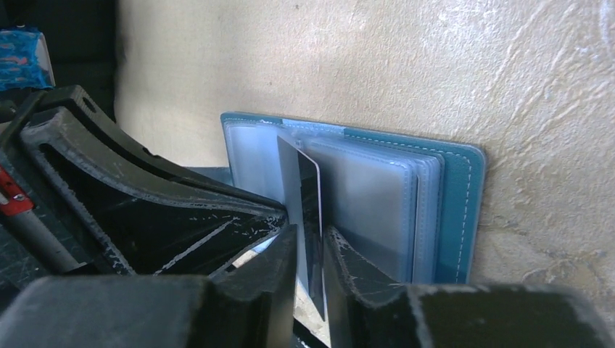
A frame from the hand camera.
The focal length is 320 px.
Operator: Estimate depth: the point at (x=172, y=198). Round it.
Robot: The point at (x=172, y=198) lies at roughly 0.13 m from the camera.
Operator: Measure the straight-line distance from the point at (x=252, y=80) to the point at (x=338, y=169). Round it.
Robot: A straight line from the point at (x=252, y=80) to the point at (x=338, y=169) would be 0.08 m long.
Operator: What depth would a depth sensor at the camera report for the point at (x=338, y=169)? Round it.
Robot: The depth of the point at (x=338, y=169) is 0.13 m.
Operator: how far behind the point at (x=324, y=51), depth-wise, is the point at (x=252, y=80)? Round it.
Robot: The camera's distance to the point at (x=252, y=80) is greater than its distance to the point at (x=324, y=51) by 0.04 m.
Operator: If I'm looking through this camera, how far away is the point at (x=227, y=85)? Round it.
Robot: Seen from the camera, the point at (x=227, y=85) lies at a depth of 0.20 m.
